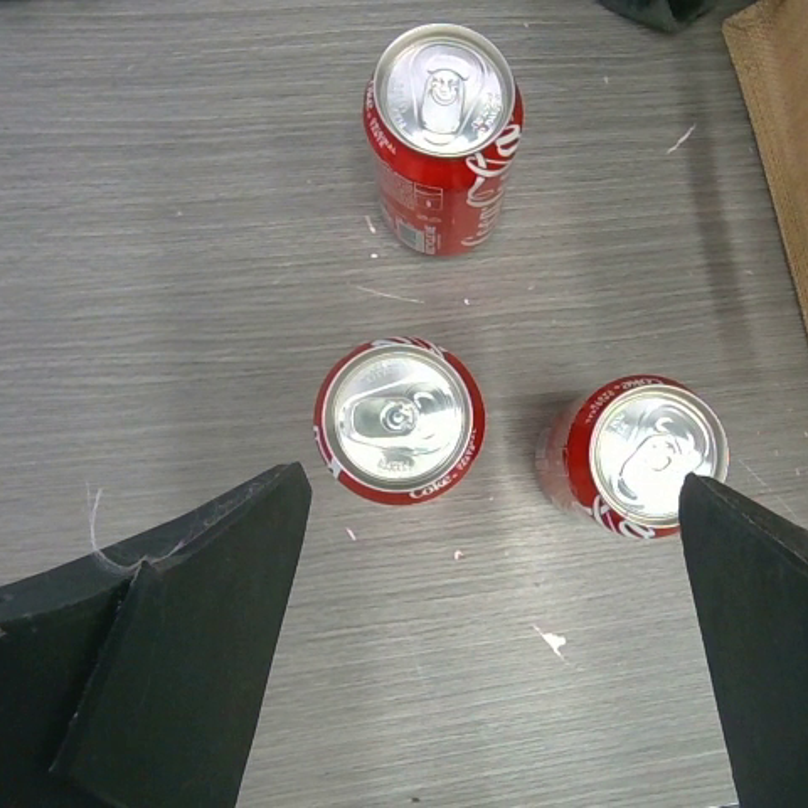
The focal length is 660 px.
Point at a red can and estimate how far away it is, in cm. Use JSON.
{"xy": [443, 108], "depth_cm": 24.9}
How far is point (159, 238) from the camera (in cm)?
34.7
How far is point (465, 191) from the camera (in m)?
0.268
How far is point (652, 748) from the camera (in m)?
0.350
